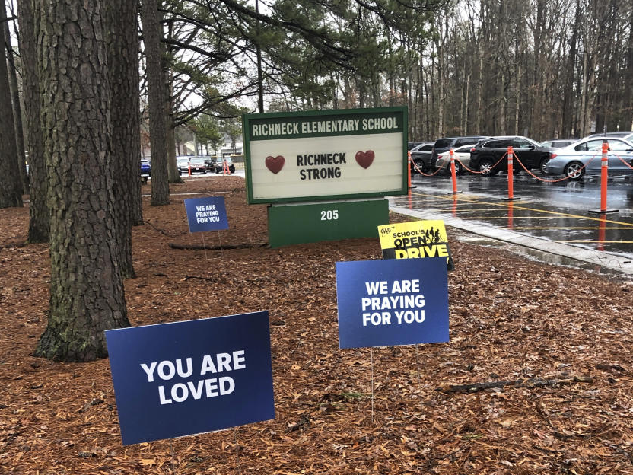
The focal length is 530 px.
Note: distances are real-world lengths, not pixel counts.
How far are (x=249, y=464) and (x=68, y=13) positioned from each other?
133 inches

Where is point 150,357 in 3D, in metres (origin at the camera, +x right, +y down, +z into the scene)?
(-0.70, 0.50, 2.19)

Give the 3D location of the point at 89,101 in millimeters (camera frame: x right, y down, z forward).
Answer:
(-1734, -1037, 3978)

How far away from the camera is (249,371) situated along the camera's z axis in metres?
2.34

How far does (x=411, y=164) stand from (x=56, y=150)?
90.5 feet

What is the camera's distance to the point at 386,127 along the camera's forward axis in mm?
9165

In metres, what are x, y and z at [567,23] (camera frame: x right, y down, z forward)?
(20.02, -17.01, 42.51)

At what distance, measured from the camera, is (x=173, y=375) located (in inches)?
88.1

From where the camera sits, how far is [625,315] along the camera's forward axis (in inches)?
202

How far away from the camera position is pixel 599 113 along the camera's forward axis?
44619 mm

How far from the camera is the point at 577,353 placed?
164 inches

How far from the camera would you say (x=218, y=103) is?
993 inches

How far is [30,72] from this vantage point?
10234 millimetres

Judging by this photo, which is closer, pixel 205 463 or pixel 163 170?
pixel 205 463

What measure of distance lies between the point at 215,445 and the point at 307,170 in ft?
20.9

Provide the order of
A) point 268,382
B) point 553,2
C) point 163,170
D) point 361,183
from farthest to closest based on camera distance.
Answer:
point 553,2 > point 163,170 > point 361,183 > point 268,382

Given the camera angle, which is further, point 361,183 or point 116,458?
point 361,183

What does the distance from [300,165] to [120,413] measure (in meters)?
7.02

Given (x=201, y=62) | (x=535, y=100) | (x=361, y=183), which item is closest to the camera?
(x=361, y=183)

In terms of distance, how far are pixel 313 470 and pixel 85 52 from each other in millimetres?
3340

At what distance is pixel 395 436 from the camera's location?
305 cm

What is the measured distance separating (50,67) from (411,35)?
32.2 ft

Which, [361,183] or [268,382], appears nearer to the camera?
[268,382]
